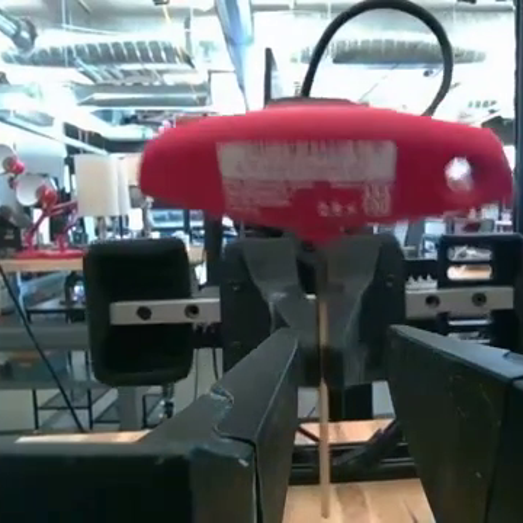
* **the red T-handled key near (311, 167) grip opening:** 29 millimetres
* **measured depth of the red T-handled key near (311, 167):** 94 millimetres
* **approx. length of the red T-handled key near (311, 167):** 74 millimetres
